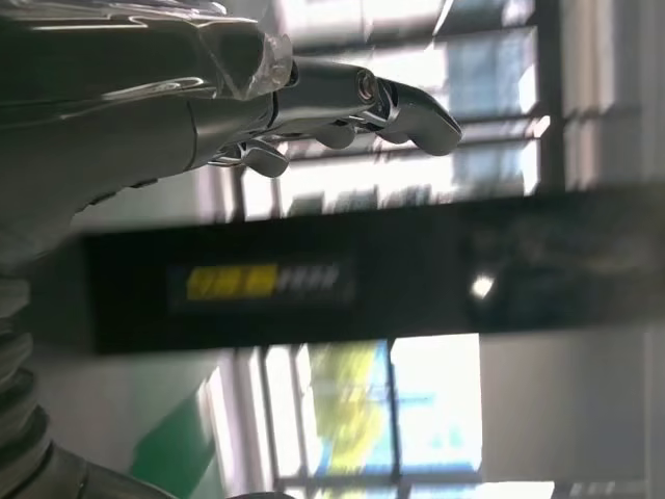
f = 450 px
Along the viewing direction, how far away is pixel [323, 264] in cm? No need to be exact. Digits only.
43

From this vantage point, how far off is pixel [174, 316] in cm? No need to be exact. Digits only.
46

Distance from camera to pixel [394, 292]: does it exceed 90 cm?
Nope.

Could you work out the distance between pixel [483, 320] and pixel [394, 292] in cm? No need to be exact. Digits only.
9

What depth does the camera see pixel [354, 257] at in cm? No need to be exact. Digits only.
43

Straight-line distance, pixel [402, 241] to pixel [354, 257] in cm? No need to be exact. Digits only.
5

